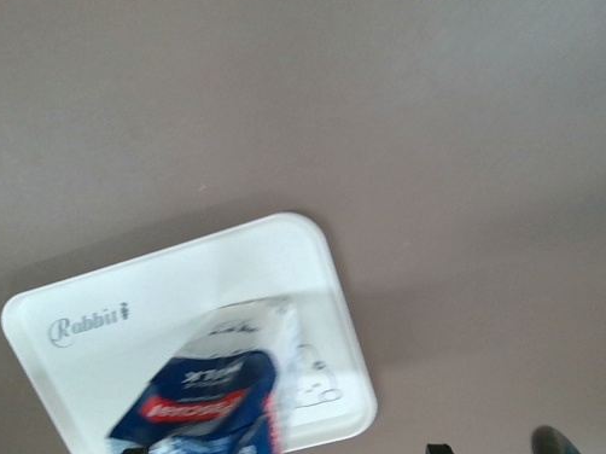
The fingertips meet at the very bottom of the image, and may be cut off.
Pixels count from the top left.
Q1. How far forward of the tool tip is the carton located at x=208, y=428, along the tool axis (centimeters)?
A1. 3.8 centimetres

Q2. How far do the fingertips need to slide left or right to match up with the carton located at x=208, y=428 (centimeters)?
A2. left: 3.7 centimetres

